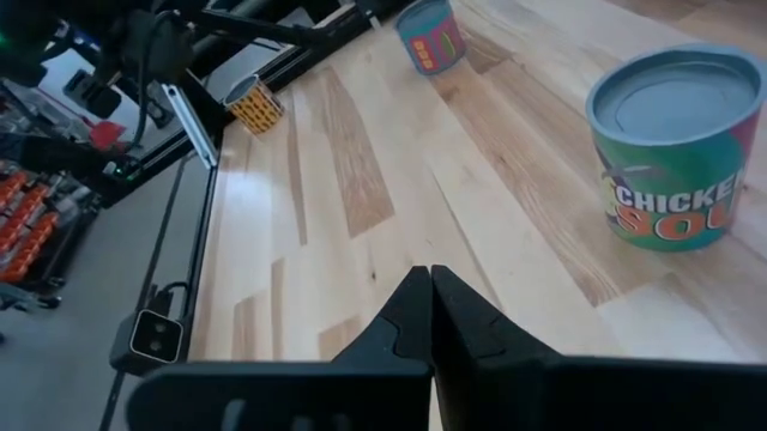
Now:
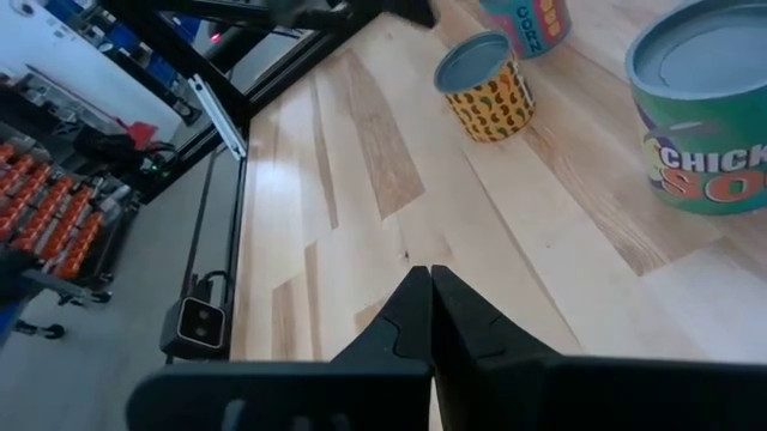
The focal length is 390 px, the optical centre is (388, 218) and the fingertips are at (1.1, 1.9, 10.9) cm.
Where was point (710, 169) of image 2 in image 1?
[658, 209]
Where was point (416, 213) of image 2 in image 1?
[385, 235]
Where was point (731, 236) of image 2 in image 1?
[677, 272]
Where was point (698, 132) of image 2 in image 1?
[648, 175]
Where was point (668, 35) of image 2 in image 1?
[625, 83]
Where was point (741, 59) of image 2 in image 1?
[686, 111]
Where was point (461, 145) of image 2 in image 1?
[434, 171]
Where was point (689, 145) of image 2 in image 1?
[641, 186]
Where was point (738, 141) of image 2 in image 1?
[683, 186]
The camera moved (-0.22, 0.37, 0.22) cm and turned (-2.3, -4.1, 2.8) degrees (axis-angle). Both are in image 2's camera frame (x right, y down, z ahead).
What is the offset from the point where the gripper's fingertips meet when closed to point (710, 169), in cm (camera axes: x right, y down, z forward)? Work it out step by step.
Match in image 1: (658, 209)
Lens distortion: small
With the camera's turn undone = (658, 209) rotated by (2.3, 4.1, -2.8) degrees = (701, 178)
Parallax in x = 701 − 710 = -9 px, too small to triangulate
Estimated depth ≈ 17.3 cm
Right of the camera ≈ 14.5 cm
Down from the camera ≈ -2.2 cm
Offset = (right, down, depth) − fingertips = (14.5, -2.2, 17.3) − (1.1, 1.9, 10.9) = (13.4, -4.1, 6.4) cm
If I closed now, would that point be between the fingertips? no
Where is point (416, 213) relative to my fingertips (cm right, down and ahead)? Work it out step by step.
Match in image 1: (385, 235)
Lens distortion: small
With the camera's turn undone = (385, 235) rotated by (2.3, 4.1, -2.8) degrees = (413, 219)
Parallax in y = 219 − 213 = 6 px, too small to triangulate
Estimated depth ≈ 32.1 cm
Right of the camera = (x − centre x) × depth / focal length = (416 − 388) × 32.1 / 390 = 2.3 cm
Down from the camera = (y − centre y) × depth / focal length = (213 − 218) × 32.1 / 390 = -0.4 cm
Offset = (right, down, depth) − fingertips = (2.3, -0.4, 32.1) − (1.1, 1.9, 10.9) = (1.2, -2.3, 21.2) cm
If I closed now, would that point be between the fingertips? no
